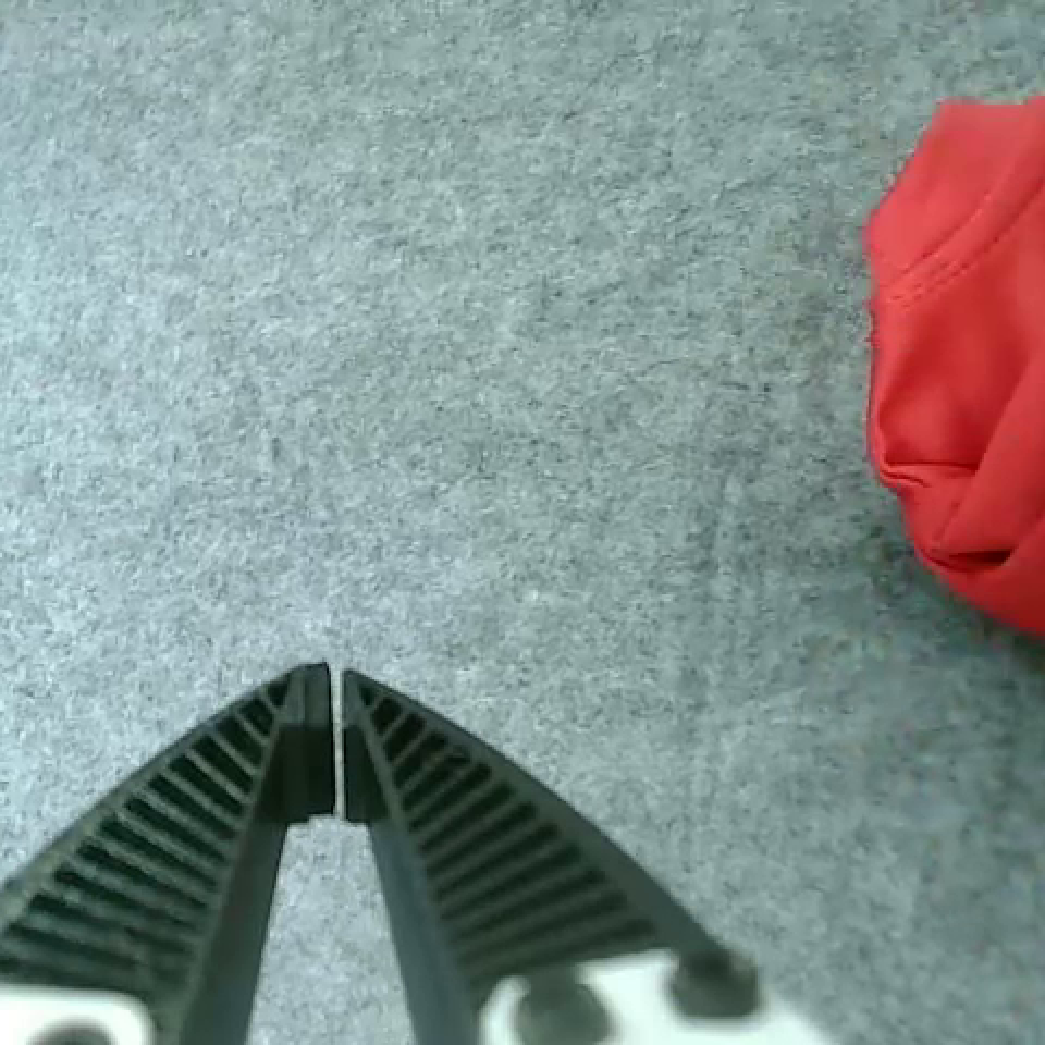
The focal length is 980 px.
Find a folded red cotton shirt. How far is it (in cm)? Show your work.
Pixel: (980, 412)
Edge pixels: (975, 103), (975, 606)
Size in the image = 606 - 103 = 503 px
Real size ≈ 10.5 cm
Distance from the camera = focal length × real size / size in the image = 980 × 10.5 / 503 = 20.5 cm
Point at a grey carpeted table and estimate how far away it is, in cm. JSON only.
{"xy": [347, 325], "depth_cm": 31.1}
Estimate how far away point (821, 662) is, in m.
0.235
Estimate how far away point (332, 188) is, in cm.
32.6
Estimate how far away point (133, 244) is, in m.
0.356
